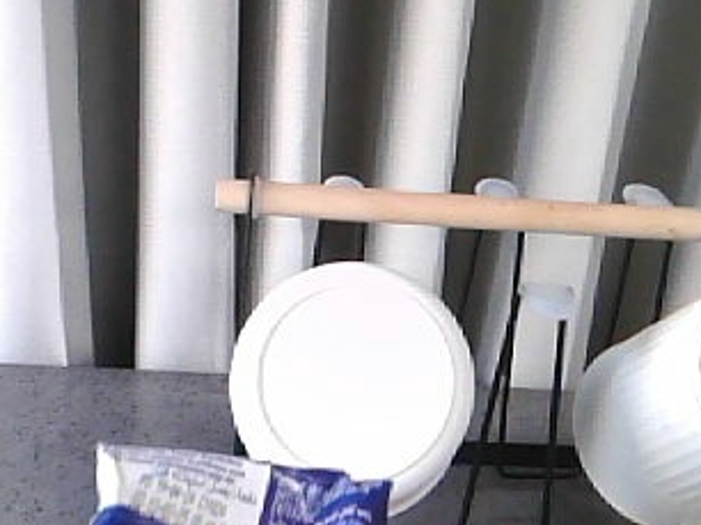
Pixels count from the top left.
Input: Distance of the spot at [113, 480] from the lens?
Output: 0.237 m
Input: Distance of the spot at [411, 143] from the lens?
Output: 0.576 m
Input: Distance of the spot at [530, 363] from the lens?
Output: 0.622 m
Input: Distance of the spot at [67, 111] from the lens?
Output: 0.576 m
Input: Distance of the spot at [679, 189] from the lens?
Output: 0.639 m
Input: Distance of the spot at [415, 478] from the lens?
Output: 0.390 m
